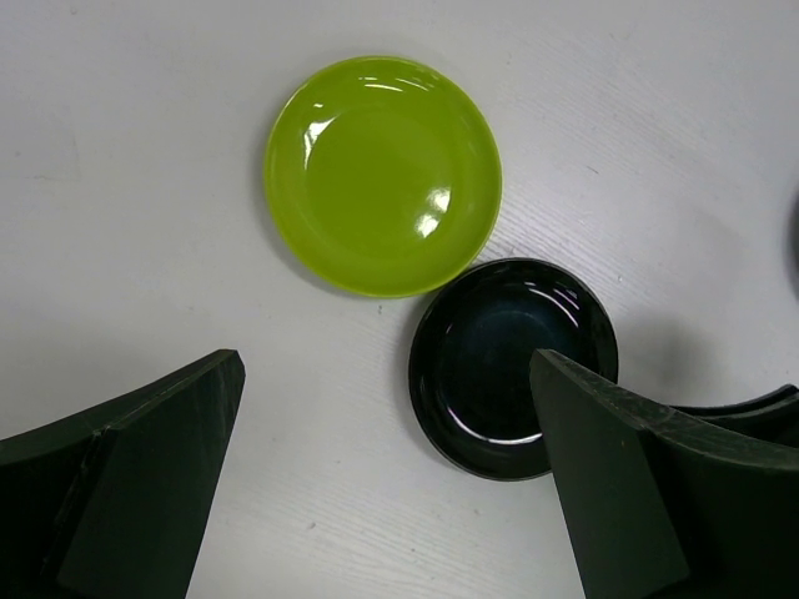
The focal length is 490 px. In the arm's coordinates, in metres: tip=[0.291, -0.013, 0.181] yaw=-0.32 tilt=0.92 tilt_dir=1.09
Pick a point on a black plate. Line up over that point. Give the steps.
Black plate: pixel (508, 308)
Spot straight below the gripper: (339, 335)
Offset right in the image: about 0.113 m
Offset up in the image: about 0.016 m
Image right, in the arm's axes = (cos(yaw), sin(yaw)) = (cos(-0.32), sin(-0.32)) = (0.949, -0.315)
Image up, in the arm's axes = (-sin(yaw), cos(yaw)) = (0.315, 0.949)
Move = offset right * image right + offset up * image up = 0.113 * (0.949, -0.315) + 0.016 * (0.315, 0.949) = (0.112, -0.020) m
Target = tip + move = (0.291, -0.013) + (0.112, -0.020) = (0.403, -0.033) m
Distance to move = sqrt(0.112^2 + (-0.020)^2) = 0.114 m
Lined up before moving (within 0.02 m)? 0.114 >= 0.02, so no
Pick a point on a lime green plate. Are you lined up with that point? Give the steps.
Lime green plate: pixel (383, 171)
Spot straight below the gripper: (339, 335)
Offset right in the image: about 0.027 m
Offset up in the image: about 0.105 m
Image right, in the arm's axes = (cos(yaw), sin(yaw)) = (cos(-0.32), sin(-0.32)) = (0.949, -0.315)
Image up, in the arm's axes = (-sin(yaw), cos(yaw)) = (0.315, 0.949)
Move = offset right * image right + offset up * image up = 0.027 * (0.949, -0.315) + 0.105 * (0.315, 0.949) = (0.059, 0.091) m
Target = tip + move = (0.291, -0.013) + (0.059, 0.091) = (0.350, 0.078) m
Distance to move = sqrt(0.059^2 + 0.091^2) = 0.108 m
Lined up (within 0.02 m)? 0.108 >= 0.02, so no
